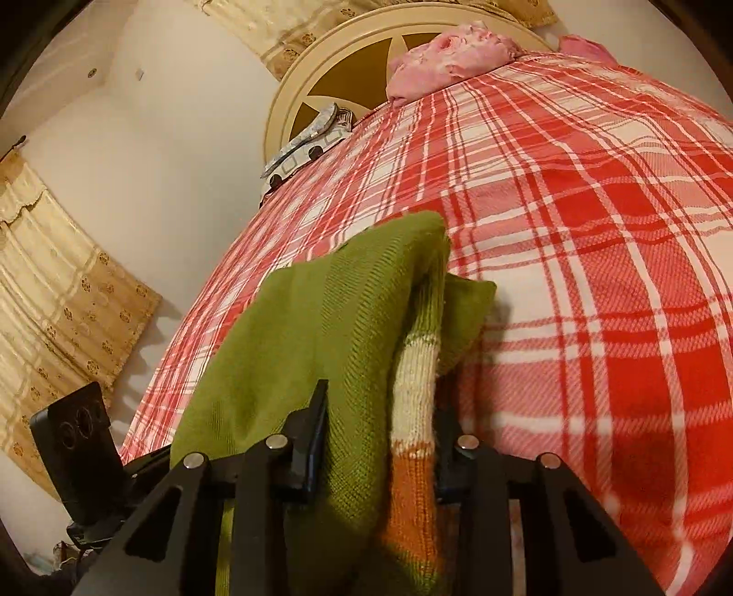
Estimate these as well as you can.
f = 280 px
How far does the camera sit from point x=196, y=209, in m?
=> 1.736 m
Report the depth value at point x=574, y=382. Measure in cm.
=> 9.9 cm
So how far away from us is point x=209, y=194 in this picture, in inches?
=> 72.5 in
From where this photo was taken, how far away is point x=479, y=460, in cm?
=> 6.9 cm
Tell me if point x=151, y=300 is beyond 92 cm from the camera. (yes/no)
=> yes
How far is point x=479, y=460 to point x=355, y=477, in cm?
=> 3.9 cm
